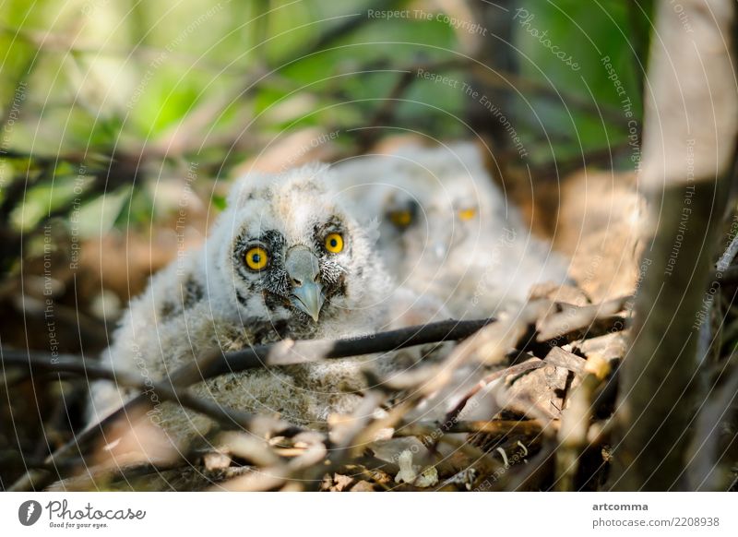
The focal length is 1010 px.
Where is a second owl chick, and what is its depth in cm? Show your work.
Position in the image: (449, 228)
Edge pixels: (355, 158), (529, 289)
Size in pixels = √((529 - 355)² + (289 - 158)²) = 218 px
True size ≈ 10.0 cm
Depth = focal length · true size / size in pixels = 1010 · 10.0 / 218 = 46.3 cm
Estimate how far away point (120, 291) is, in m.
0.44
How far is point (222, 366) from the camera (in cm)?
41.9
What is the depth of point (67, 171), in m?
0.42
